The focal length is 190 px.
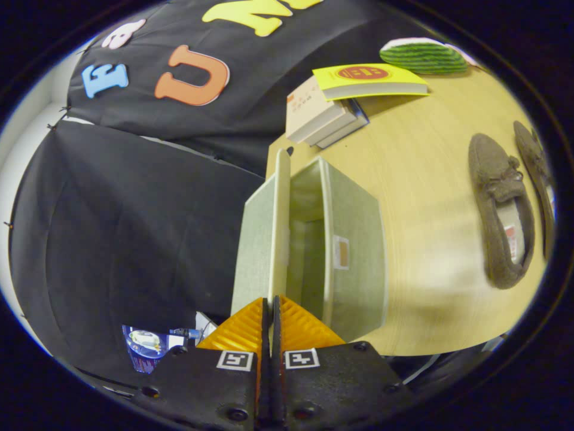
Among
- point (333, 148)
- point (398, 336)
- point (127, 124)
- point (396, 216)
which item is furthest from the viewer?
point (127, 124)

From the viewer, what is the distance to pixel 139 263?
690mm

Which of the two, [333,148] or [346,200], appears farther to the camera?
[333,148]

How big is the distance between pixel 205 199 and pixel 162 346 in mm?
929

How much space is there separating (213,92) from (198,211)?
641mm

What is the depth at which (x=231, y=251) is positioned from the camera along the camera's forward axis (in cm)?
97.9

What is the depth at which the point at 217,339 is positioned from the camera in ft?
0.249

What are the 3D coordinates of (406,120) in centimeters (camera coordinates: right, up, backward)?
(28.2, 24.7, -31.9)

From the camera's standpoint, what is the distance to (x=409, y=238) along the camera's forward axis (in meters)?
0.269

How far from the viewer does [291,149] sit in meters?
0.685

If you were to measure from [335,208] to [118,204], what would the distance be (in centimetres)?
93.9

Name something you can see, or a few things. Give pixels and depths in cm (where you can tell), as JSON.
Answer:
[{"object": "storage box", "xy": [352, 251], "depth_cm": 21.2}, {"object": "wooden table", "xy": [430, 173]}]

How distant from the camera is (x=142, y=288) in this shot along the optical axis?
0.680 meters

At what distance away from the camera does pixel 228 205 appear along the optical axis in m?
0.977

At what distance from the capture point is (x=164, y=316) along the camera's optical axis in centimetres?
72.2

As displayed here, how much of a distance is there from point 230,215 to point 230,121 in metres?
0.544

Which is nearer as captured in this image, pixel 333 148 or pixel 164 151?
pixel 333 148

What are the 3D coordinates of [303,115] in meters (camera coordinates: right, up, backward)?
(0.048, 0.287, -0.421)
